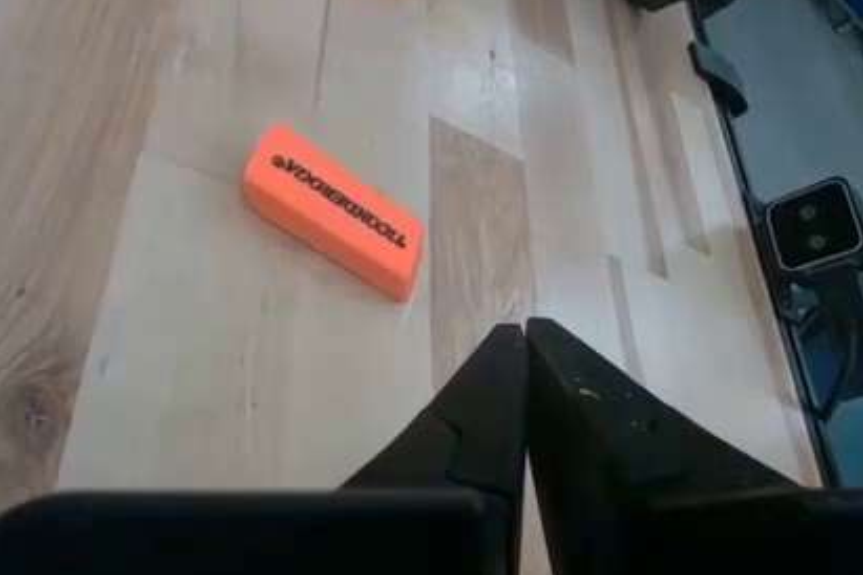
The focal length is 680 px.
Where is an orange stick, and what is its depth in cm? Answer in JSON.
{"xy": [301, 187], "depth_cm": 17.5}
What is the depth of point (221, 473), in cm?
14.4
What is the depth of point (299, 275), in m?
0.177
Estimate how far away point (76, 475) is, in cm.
12.6
